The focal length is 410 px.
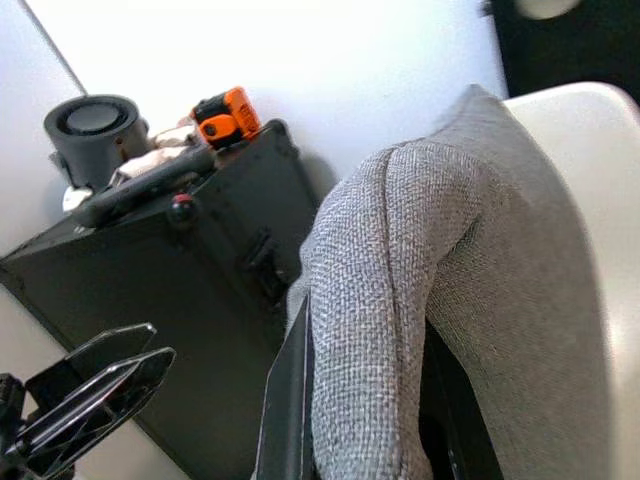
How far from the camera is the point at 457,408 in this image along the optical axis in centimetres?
6.7

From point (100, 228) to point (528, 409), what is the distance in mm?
567

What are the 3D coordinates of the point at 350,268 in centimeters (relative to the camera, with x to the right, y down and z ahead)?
(0.5, 0.6, 7.1)

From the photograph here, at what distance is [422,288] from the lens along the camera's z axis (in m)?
0.072

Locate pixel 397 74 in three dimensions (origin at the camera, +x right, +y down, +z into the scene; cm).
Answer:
(12.5, -26.0, 66.0)

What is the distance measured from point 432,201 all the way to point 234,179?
0.526 m

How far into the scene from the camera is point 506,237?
0.113m

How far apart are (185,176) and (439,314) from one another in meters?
0.526

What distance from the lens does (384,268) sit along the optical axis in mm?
70

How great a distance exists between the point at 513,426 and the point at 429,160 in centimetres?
7.1

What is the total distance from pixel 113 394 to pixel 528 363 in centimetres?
16.9

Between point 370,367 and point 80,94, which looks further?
point 80,94

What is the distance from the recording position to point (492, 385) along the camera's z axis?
0.100 meters

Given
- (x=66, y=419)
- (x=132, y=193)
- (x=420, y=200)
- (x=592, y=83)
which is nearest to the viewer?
(x=420, y=200)

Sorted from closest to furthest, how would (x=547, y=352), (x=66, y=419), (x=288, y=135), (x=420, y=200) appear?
(x=420, y=200)
(x=547, y=352)
(x=66, y=419)
(x=288, y=135)

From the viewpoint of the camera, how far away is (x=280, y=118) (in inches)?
30.62

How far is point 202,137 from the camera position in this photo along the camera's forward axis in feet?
2.366

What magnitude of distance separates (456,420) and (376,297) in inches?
0.92

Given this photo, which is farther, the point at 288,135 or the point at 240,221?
the point at 288,135

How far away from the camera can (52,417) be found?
0.175m

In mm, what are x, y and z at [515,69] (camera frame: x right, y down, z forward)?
(236, -200, 492)

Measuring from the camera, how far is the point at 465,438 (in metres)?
0.064

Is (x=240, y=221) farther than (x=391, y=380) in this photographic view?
Yes
